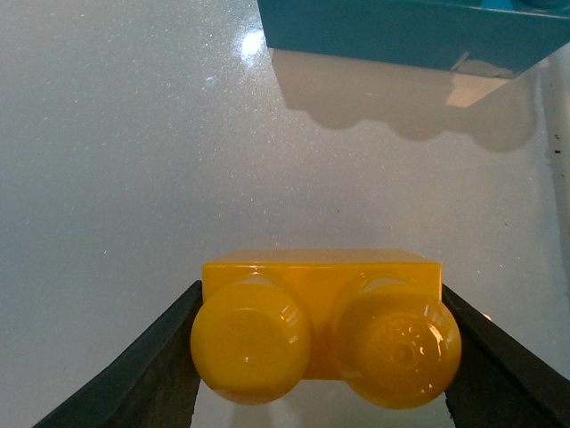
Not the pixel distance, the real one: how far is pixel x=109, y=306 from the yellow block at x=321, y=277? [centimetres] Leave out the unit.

10.0

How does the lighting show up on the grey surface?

There is a small bright glare spot near the top, along with soft reflections.

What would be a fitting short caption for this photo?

Gripper at a yellow toy block

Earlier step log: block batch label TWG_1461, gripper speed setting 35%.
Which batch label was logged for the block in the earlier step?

TWG_1461

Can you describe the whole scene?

A yellow-orange block with two rounded studs sits between the black fingers of a gripper. Beyond it, at the top of the view, is part of a teal-blue block. Both are over a smooth, pale grey surface with small specks on it.

